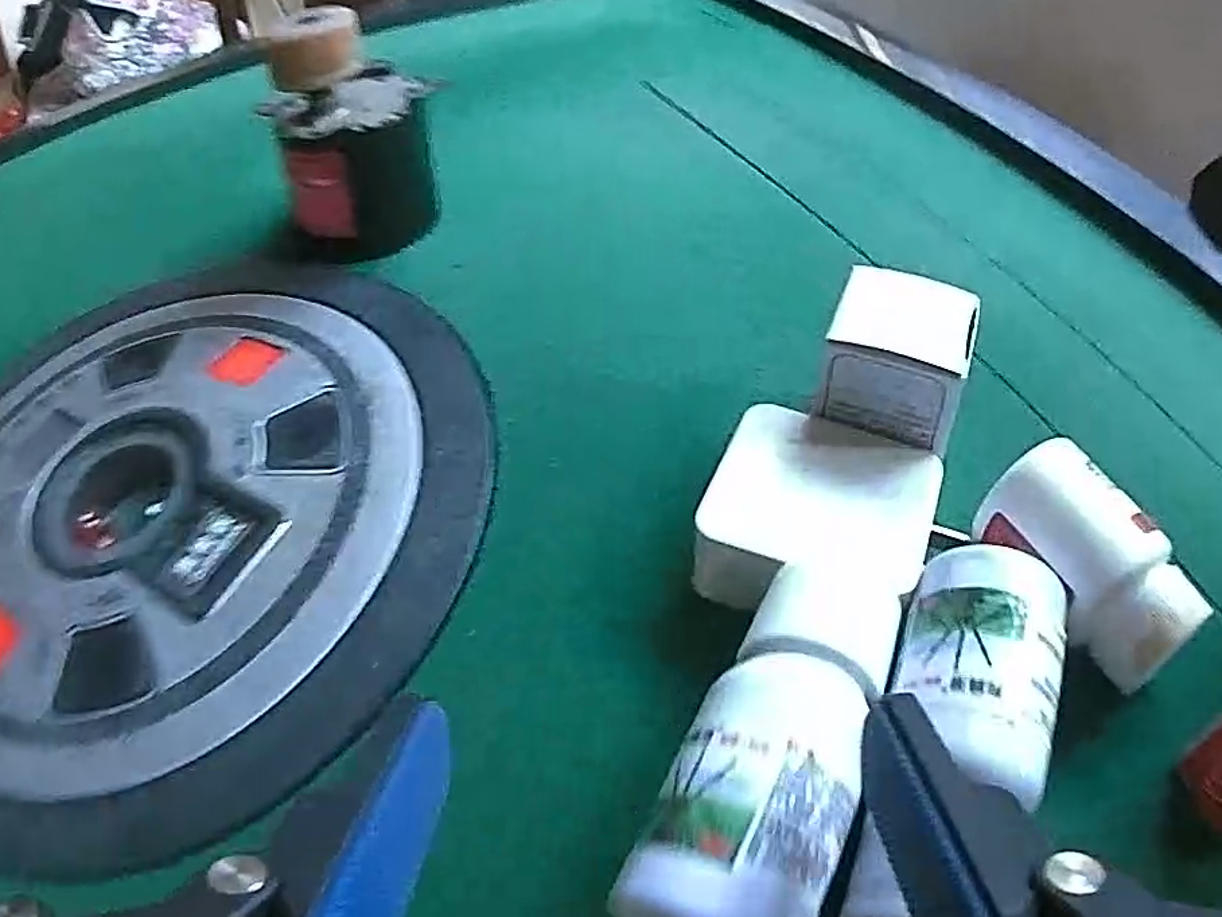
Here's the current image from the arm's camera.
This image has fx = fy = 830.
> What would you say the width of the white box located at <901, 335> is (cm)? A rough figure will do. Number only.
3
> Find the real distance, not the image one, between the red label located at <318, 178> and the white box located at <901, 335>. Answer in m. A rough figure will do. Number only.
0.21
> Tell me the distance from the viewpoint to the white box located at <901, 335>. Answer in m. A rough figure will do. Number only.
0.18
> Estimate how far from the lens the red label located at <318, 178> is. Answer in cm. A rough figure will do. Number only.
26
